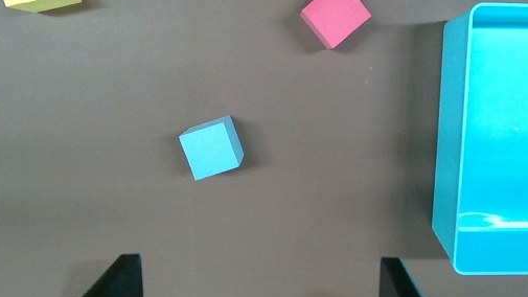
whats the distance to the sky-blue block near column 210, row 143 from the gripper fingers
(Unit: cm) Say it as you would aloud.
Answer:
thirty-four centimetres
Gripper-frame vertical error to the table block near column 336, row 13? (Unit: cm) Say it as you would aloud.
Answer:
fifteen centimetres up
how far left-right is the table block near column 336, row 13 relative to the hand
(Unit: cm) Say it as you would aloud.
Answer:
seven centimetres right
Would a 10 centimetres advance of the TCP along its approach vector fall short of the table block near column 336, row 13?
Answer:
yep
